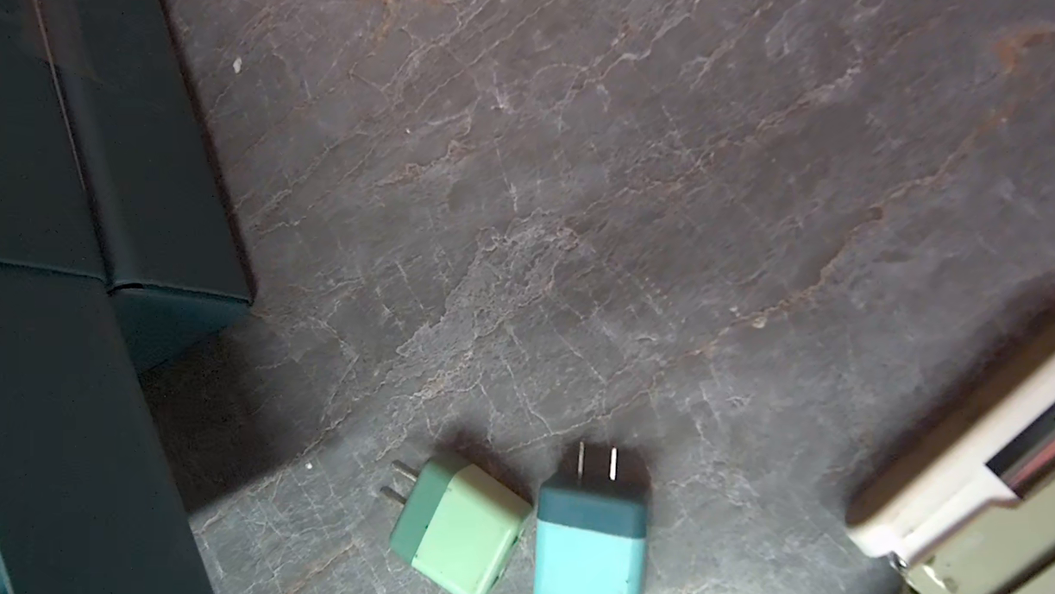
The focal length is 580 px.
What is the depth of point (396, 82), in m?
0.281
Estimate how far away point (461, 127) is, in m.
0.269
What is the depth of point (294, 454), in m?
0.286
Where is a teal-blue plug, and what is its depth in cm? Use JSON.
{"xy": [592, 509], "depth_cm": 21.4}
